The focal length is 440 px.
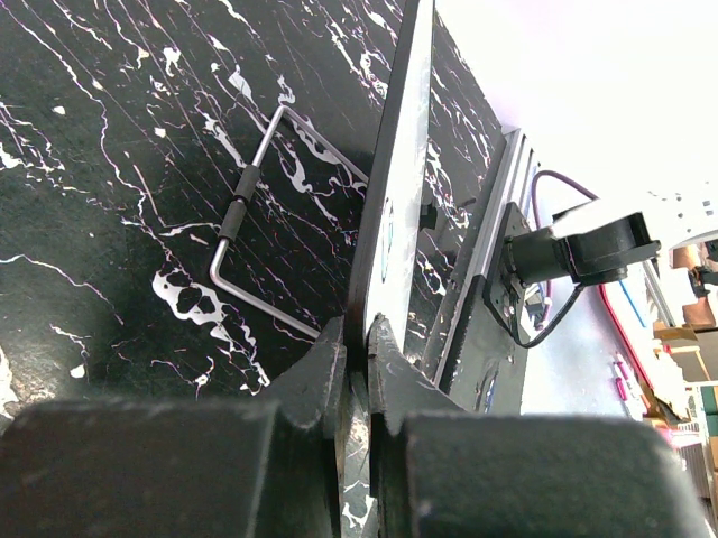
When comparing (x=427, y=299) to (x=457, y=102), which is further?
(x=457, y=102)

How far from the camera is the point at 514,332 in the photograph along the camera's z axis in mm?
496

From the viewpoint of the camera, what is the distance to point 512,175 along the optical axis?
63.7cm

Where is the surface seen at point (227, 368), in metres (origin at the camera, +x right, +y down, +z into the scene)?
(-0.074, 0.053, 0.242)

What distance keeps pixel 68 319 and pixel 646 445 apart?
8.62 inches

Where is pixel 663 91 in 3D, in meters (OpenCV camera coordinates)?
(0.444, -0.267, 0.633)

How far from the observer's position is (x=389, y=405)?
0.254 ft

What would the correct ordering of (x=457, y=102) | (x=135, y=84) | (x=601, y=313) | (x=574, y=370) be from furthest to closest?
(x=601, y=313) → (x=574, y=370) → (x=457, y=102) → (x=135, y=84)

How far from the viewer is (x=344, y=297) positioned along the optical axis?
324mm

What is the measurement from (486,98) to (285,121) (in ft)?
1.631

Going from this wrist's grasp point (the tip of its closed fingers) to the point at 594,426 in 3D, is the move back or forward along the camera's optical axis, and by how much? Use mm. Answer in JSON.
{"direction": "back", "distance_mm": 115}

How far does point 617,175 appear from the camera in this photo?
2.499 ft

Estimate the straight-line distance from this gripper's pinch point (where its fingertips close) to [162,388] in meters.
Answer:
0.121

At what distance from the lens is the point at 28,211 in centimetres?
19.0

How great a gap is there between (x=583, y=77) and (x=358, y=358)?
0.702 meters

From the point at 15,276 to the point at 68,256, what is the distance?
0.073 ft

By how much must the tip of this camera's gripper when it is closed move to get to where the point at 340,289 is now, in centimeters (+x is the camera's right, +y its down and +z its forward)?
(-1.3, -0.7, 17.4)

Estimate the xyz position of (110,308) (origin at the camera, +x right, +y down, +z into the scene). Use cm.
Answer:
(-11.8, 1.7, 20.5)

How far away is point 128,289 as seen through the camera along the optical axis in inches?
8.41

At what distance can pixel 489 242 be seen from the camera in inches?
20.32

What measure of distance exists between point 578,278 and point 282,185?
1.150 feet

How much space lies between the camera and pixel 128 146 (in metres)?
0.231

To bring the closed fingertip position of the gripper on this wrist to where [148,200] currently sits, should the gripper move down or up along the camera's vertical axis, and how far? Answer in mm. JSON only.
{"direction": "up", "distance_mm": 58}

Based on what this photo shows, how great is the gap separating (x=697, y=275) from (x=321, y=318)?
1471 mm

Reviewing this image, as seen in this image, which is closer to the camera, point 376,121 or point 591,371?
point 376,121

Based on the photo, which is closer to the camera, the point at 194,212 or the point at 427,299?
the point at 194,212

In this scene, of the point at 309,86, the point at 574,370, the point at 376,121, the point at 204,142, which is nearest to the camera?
the point at 204,142
